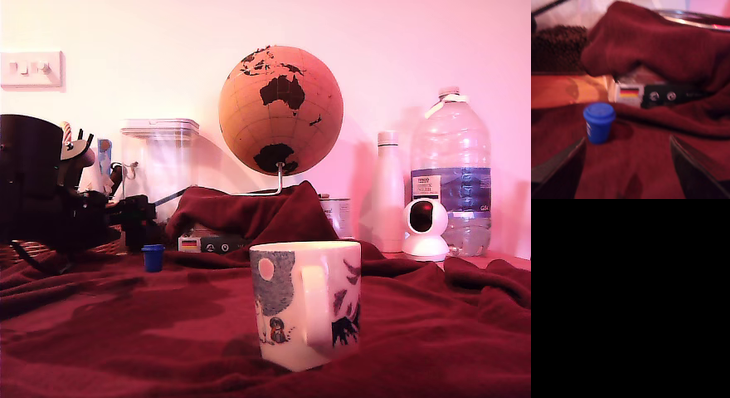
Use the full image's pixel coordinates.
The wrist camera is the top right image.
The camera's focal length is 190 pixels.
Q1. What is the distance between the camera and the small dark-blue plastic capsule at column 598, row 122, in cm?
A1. 19.3

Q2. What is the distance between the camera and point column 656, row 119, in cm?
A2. 24.5

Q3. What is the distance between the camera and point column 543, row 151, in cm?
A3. 19.3

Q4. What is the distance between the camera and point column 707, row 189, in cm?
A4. 8.1

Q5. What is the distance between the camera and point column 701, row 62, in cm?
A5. 23.7

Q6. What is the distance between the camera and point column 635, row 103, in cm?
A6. 26.8

